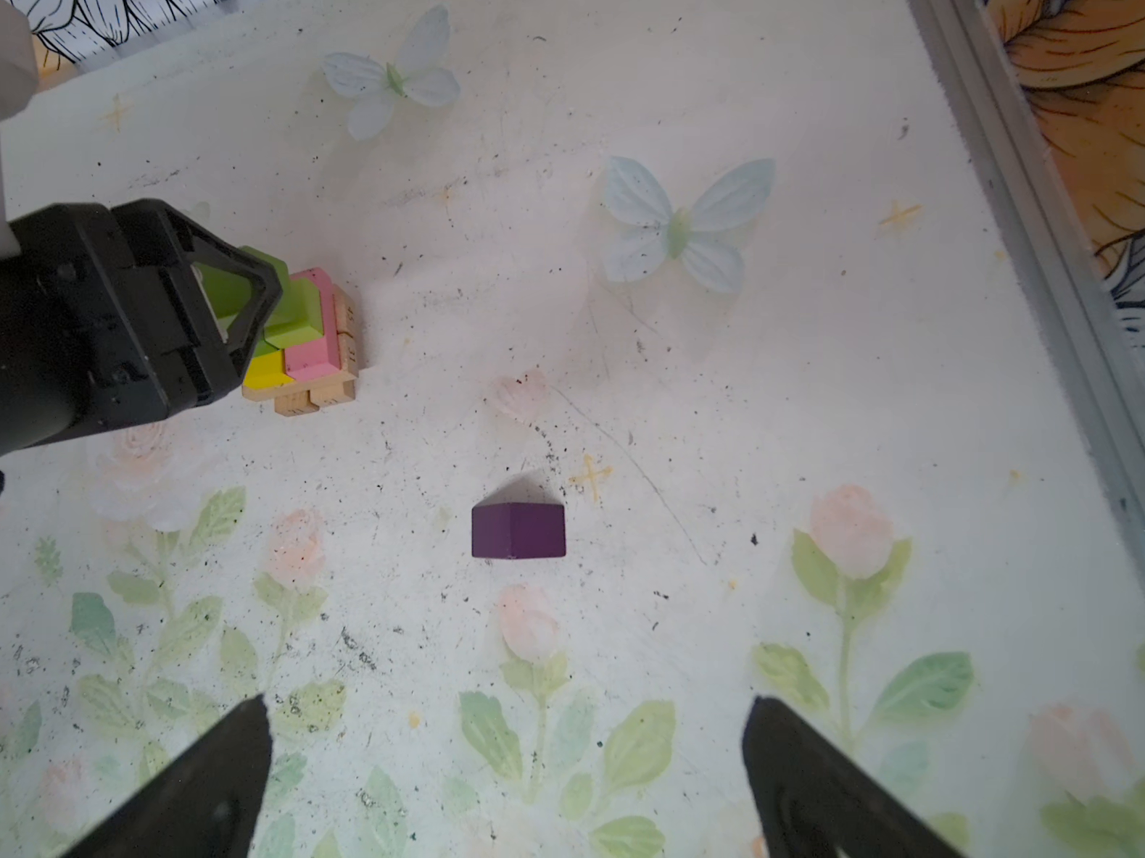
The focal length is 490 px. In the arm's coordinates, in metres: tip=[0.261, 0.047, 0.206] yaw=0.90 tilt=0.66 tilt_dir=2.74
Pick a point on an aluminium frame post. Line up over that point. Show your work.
Aluminium frame post: pixel (1031, 290)
Going straight down, the gripper lands at: (571, 597)
Error right in the picture: about 0.255 m
Error up in the picture: about 0.158 m
Picture right, in the arm's axes = (cos(yaw), sin(yaw)) = (cos(0.90), sin(0.90)) = (0.622, 0.783)
Picture up, in the arm's axes = (-sin(yaw), cos(yaw)) = (-0.783, 0.622)
Move = error right * picture right + error up * picture up = 0.255 * (0.622, 0.783) + 0.158 * (-0.783, 0.622) = (0.035, 0.298) m
New position = tip + move = (0.261, 0.047) + (0.035, 0.298) = (0.296, 0.345) m
Length of the move = sqrt(0.035^2 + 0.298^2) = 0.300 m
Lined up before moving (within 0.02 m)? 0.300 >= 0.02, so no
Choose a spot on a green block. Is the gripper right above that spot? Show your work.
Green block: pixel (236, 286)
Going straight down, the gripper lands at: (571, 597)
Error right in the picture: about -0.148 m
Error up in the picture: about 0.144 m
Picture right, in the arm's axes = (cos(yaw), sin(yaw)) = (cos(0.90), sin(0.90)) = (0.622, 0.783)
Picture up, in the arm's axes = (-sin(yaw), cos(yaw)) = (-0.783, 0.622)
Move = error right * picture right + error up * picture up = -0.148 * (0.622, 0.783) + 0.144 * (-0.783, 0.622) = (-0.205, -0.026) m
New position = tip + move = (0.261, 0.047) + (-0.205, -0.026) = (0.056, 0.021) m
Length of the move = sqrt((-0.205)^2 + (-0.026)^2) = 0.207 m
Lined up (within 0.02 m)? 0.207 >= 0.02, so no
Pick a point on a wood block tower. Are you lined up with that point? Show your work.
Wood block tower: pixel (308, 349)
Going straight down, the gripper lands at: (571, 597)
Error right in the picture: about -0.150 m
Error up in the picture: about 0.138 m
Picture right, in the arm's axes = (cos(yaw), sin(yaw)) = (cos(0.90), sin(0.90)) = (0.622, 0.783)
Picture up, in the arm's axes = (-sin(yaw), cos(yaw)) = (-0.783, 0.622)
Move = error right * picture right + error up * picture up = -0.150 * (0.622, 0.783) + 0.138 * (-0.783, 0.622) = (-0.201, -0.032) m
New position = tip + move = (0.261, 0.047) + (-0.201, -0.032) = (0.060, 0.015) m
Length of the move = sqrt((-0.201)^2 + (-0.032)^2) = 0.204 m
Lined up (within 0.02 m)? 0.204 >= 0.02, so no
